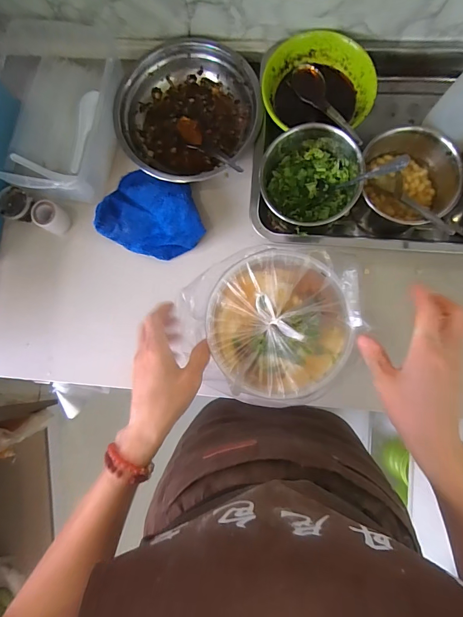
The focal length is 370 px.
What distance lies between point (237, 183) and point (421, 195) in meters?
0.255

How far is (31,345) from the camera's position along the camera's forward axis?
53.9 cm

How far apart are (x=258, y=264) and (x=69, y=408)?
0.441m

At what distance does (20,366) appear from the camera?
1.790 feet

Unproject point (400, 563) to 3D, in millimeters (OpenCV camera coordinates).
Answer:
(96, 145, 208)

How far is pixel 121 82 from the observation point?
51.9 cm

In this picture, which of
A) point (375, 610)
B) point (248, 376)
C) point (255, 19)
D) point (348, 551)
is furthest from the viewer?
point (255, 19)

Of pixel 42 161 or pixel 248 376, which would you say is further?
pixel 42 161

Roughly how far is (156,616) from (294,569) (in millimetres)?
72

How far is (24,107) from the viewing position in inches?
20.75

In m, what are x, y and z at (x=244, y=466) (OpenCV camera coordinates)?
(0.014, 0.174, 0.400)

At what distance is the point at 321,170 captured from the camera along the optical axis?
492mm

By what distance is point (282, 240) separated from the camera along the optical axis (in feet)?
1.612

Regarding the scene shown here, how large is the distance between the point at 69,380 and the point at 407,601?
0.483 metres

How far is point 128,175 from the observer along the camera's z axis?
54.2 centimetres

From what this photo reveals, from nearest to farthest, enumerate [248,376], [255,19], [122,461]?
[122,461], [248,376], [255,19]

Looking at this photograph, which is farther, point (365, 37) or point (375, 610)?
point (365, 37)

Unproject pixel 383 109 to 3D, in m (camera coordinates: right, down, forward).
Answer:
(0.224, -0.292, 0.537)

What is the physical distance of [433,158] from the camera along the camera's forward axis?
460mm

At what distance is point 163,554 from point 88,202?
0.472 metres

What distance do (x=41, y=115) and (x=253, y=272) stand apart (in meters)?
0.412

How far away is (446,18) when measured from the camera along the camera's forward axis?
1.515 ft
